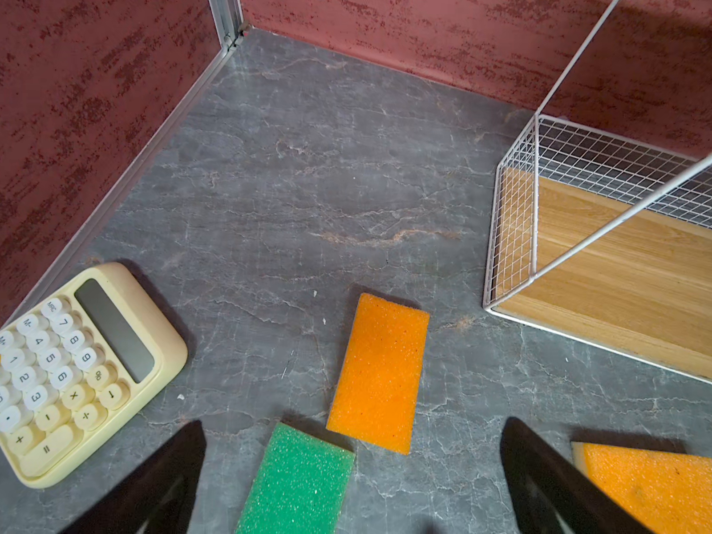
Q1. Judging by the photo, is the cream calculator more to the left or more to the right than the green sponge @ (294, 501)?
A1. Left

Q2. Please indicate whether the gripper jaws are to the right or left of the orange sponge @ (371, 414) in the image.
A2. Left

Q3. With respect to the picture, does the cream calculator head down or up to reach the green sponge @ (294, 501)?
A3. Down

Q4. If the gripper were moved 3 cm forward, would its fingertips pass beyond the green sponge @ (294, 501)? Yes or no?
A4. No

